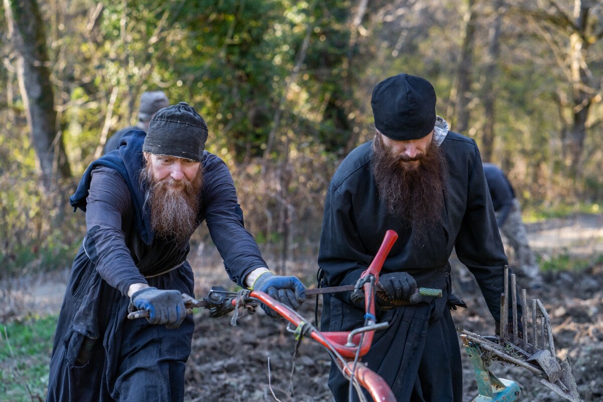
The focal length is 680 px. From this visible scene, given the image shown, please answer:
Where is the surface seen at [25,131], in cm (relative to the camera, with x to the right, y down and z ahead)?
(-543, -137, 1329)

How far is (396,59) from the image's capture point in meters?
20.0

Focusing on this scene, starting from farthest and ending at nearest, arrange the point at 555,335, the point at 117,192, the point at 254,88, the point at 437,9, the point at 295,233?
the point at 437,9 > the point at 254,88 > the point at 295,233 > the point at 555,335 > the point at 117,192

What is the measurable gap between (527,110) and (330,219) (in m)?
22.0

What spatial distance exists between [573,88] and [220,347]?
15.7m

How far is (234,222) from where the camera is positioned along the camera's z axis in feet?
10.9

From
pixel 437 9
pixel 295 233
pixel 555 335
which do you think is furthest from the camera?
pixel 437 9

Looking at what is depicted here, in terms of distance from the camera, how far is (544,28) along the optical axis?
60.0ft

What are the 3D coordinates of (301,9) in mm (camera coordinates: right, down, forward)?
(5, -3715, 13117)

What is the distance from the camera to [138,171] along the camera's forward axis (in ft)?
10.7

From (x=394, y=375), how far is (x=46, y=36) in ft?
34.6

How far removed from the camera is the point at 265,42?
12648 millimetres

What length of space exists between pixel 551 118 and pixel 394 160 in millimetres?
22902

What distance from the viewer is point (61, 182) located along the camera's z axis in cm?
859

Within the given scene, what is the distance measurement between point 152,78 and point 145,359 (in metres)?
9.18

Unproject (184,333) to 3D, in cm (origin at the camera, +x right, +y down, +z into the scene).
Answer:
(-58, 65, 331)

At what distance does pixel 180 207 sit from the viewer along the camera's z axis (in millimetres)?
3213

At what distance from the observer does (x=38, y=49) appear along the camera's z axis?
1127 cm

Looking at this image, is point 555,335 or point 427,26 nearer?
point 555,335

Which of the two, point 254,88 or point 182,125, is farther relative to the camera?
point 254,88

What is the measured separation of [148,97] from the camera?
673 centimetres

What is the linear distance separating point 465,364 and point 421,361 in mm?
3329

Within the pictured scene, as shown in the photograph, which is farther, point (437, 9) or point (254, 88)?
point (437, 9)
